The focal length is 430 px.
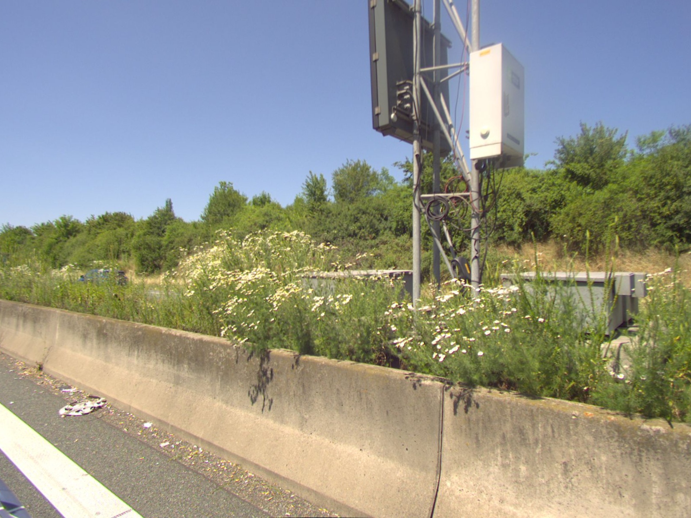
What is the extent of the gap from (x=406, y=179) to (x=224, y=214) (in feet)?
78.4

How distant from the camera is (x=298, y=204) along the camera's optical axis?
152 ft

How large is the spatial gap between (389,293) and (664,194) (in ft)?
81.6

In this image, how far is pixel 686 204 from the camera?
71.6 feet

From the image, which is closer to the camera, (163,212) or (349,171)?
(349,171)

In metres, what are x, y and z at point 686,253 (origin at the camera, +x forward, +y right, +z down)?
(21.86, 16.54, -0.29)

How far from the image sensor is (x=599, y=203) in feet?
76.4

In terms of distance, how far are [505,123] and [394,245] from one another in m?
28.1

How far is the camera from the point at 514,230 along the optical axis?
2656 centimetres

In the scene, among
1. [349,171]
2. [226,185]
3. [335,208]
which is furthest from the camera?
[226,185]

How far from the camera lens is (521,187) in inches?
1056

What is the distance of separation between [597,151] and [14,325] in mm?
29123

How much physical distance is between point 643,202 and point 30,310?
2608cm

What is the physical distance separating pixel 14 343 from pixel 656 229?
26741 millimetres

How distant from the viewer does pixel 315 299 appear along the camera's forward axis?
424cm

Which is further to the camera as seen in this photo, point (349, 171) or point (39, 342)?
point (349, 171)

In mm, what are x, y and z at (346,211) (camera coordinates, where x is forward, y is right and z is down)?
(36622, 63, -3890)

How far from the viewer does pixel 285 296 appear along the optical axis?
3582 mm

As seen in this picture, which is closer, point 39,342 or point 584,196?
point 39,342

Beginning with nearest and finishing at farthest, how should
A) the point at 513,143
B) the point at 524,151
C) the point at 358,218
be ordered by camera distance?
the point at 513,143, the point at 524,151, the point at 358,218

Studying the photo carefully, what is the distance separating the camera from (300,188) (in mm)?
40737

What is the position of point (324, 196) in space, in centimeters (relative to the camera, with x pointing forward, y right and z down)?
(4021, -205, -568)

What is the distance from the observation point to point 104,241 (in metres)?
57.9
